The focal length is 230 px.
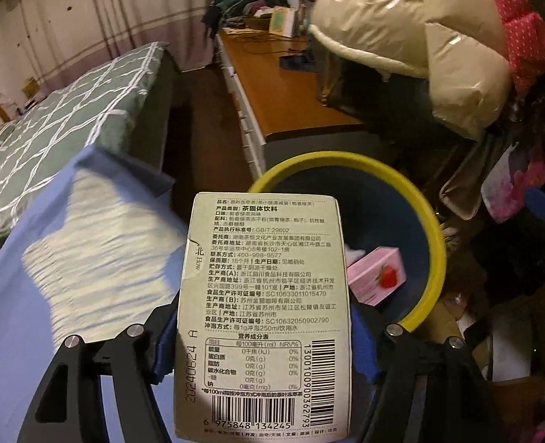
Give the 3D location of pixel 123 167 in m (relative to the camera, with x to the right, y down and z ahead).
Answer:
(-0.181, -0.067, 0.239)

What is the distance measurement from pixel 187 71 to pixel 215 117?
1204 mm

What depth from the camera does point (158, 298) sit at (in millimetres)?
147

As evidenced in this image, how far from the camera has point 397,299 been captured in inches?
9.48

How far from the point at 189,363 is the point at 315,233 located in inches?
3.00

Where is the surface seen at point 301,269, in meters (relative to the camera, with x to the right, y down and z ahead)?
(0.012, 0.020, 0.094)

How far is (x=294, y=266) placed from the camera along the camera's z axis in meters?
0.094

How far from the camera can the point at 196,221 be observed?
105 millimetres

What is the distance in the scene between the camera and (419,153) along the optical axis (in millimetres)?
450

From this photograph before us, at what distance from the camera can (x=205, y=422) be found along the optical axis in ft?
0.199

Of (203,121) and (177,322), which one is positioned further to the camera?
(203,121)

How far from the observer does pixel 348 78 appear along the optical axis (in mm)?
473

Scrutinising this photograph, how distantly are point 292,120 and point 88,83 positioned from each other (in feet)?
4.936

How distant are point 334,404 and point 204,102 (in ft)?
7.073

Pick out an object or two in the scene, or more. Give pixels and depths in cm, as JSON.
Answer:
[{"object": "yellow-rimmed dark bin", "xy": [430, 226], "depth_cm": 23.3}, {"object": "pale green tea box", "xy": [263, 317], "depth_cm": 8.4}, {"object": "wooden desk", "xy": [286, 86], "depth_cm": 65.7}, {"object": "blue cloth", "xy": [74, 279], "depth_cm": 14.8}]

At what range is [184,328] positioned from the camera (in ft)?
0.263

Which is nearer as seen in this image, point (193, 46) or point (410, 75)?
point (410, 75)

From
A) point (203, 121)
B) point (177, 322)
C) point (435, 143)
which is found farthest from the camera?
point (203, 121)
